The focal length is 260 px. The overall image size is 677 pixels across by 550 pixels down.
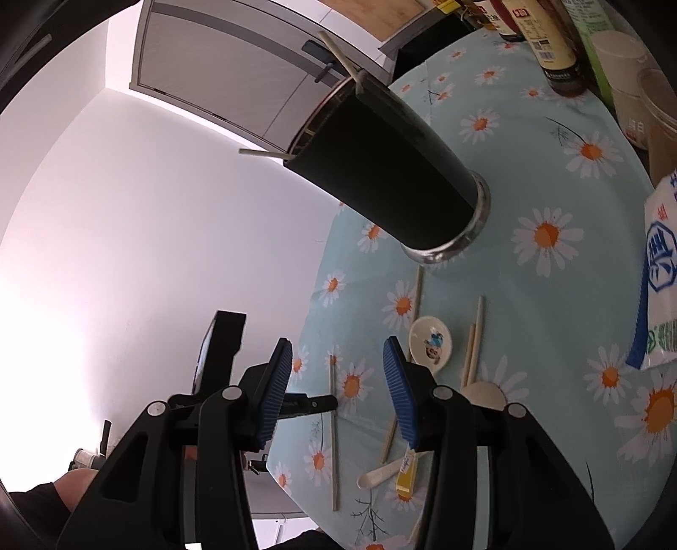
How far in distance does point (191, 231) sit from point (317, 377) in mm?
1282

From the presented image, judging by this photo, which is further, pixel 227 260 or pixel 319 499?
pixel 227 260

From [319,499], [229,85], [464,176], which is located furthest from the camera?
[229,85]

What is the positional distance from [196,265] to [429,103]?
4.333 feet

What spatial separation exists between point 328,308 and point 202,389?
0.231 meters

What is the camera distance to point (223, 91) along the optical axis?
3.543 ft

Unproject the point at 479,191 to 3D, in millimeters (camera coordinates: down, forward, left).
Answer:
(-85, 210, -136)

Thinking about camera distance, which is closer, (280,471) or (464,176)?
(464,176)

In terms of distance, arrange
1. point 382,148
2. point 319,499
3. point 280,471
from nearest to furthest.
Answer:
point 382,148 < point 319,499 < point 280,471

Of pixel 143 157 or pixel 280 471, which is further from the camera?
pixel 143 157

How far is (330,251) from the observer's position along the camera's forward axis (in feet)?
1.430

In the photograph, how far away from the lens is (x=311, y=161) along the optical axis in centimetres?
16.9

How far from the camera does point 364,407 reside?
241 mm

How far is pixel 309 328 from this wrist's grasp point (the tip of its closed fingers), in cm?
27.2

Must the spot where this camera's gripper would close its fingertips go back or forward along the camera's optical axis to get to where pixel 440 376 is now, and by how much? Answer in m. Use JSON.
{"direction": "forward", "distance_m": 0.060}

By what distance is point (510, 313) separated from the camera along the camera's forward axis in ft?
0.521

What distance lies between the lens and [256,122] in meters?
1.304

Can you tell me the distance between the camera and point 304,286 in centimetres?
163.1

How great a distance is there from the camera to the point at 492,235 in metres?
0.195

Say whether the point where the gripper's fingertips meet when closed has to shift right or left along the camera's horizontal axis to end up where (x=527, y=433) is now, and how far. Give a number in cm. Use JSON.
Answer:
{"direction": "right", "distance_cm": 5.5}

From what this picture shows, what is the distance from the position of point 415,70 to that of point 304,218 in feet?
4.208

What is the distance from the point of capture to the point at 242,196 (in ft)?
4.764

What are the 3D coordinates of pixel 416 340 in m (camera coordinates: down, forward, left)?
(0.052, 0.213, -0.069)

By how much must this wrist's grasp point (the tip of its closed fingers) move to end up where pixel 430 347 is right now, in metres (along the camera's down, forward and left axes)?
(0.020, 0.077, -0.079)

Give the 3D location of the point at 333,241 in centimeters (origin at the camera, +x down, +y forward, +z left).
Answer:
(-6.8, 44.4, 0.4)

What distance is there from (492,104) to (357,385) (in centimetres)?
38.8

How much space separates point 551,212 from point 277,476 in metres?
0.460
